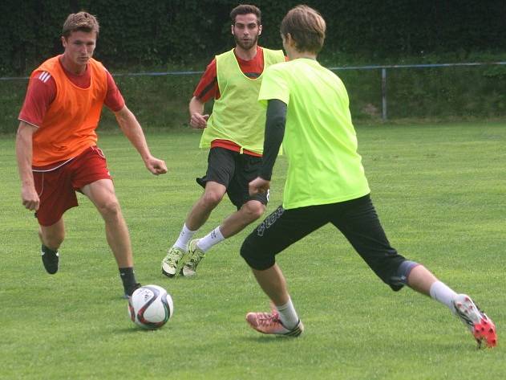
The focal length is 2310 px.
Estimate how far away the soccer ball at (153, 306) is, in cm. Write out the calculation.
Edge pixels: (127, 306), (173, 306)
Real size ≈ 27.2 cm
Apparent size = 173 - 127 = 46 px
Depth = focal length × real size / apparent size = 2310 × 27.2 / 46 = 1365.9 cm
